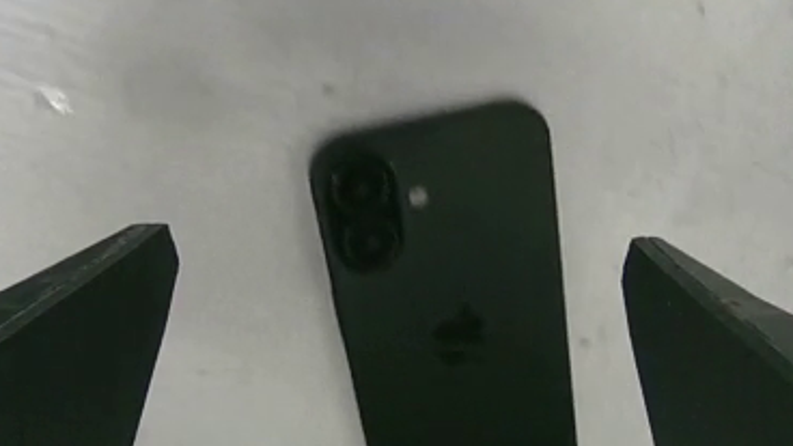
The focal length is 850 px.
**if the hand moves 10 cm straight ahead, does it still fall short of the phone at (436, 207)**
No

